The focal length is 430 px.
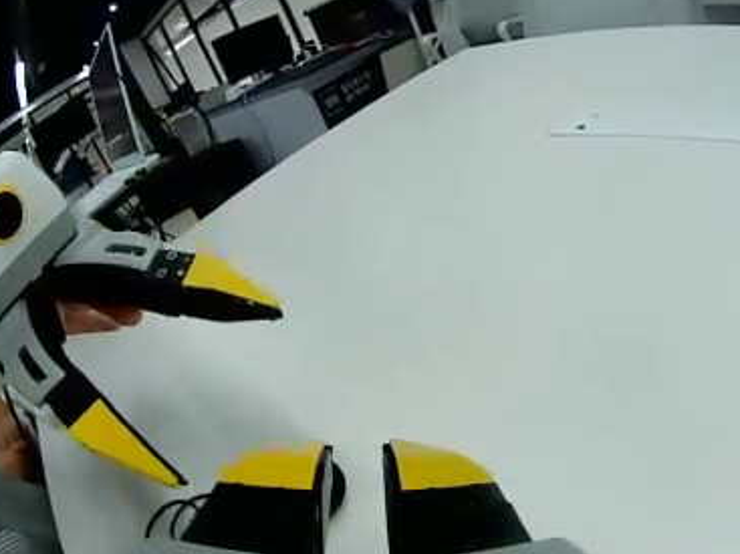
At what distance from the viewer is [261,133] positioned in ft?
7.459

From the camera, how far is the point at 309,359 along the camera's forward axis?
0.921 ft

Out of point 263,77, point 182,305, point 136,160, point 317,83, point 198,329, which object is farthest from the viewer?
point 263,77

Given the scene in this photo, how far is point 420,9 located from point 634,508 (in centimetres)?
253.4

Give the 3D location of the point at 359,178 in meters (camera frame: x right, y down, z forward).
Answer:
(-0.012, -0.119, 0.508)

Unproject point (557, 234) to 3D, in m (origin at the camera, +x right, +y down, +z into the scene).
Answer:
(0.135, -0.028, 0.286)

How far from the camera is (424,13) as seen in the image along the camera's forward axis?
6.909 feet

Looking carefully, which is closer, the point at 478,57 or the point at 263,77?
the point at 478,57

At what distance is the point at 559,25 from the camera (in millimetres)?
997

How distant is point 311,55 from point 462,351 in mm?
2727

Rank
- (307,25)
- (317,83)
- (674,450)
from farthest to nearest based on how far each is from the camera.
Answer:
(307,25) → (317,83) → (674,450)

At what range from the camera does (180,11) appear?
4.060 m

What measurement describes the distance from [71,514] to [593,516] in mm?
322

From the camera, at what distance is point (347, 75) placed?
202.4cm

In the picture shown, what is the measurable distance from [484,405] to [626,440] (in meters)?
0.074

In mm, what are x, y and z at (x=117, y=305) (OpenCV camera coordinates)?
(-138, 18, 207)

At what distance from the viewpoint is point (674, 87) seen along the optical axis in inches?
15.75

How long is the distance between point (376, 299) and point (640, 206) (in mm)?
211

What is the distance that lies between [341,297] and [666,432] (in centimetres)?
24.2

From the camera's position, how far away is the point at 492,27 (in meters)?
1.944

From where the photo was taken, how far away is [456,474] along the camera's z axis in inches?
3.45

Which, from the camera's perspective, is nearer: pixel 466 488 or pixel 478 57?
pixel 466 488

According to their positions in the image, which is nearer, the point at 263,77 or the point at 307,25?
the point at 263,77
